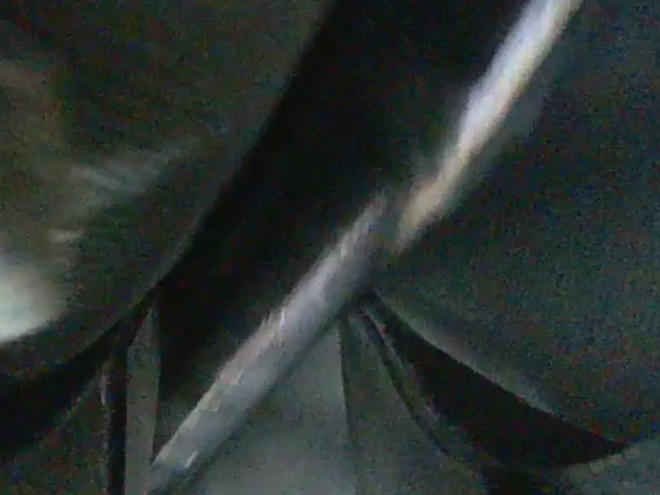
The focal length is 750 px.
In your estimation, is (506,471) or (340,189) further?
(340,189)

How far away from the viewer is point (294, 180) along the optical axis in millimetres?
118

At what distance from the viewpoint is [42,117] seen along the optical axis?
7.8cm

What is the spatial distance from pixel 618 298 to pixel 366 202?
4.9cm

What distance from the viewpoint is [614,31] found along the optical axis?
0.369 feet

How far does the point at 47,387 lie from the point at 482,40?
0.07 m

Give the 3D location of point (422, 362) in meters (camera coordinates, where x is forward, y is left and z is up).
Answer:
(0.102, -0.012, -0.015)

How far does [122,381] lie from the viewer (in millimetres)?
98

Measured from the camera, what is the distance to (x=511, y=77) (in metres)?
0.10

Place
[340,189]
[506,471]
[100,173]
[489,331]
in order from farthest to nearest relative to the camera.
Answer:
[489,331], [340,189], [100,173], [506,471]

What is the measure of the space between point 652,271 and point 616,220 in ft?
0.03

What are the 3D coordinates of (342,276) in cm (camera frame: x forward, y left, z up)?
(12.0, -0.2, -0.5)

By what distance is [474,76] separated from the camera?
10.3cm

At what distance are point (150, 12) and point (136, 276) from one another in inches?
1.68

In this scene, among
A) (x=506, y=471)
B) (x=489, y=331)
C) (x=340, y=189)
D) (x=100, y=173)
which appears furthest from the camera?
(x=489, y=331)

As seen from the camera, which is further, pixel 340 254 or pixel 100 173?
pixel 340 254

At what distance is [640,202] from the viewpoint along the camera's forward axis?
0.12m

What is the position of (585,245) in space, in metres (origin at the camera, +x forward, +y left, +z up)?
(0.131, -0.043, 0.000)

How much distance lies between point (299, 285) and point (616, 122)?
56 mm

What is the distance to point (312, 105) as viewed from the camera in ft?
0.38

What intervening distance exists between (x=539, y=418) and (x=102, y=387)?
51 millimetres

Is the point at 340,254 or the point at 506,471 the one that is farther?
the point at 340,254

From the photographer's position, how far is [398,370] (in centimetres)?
9.9
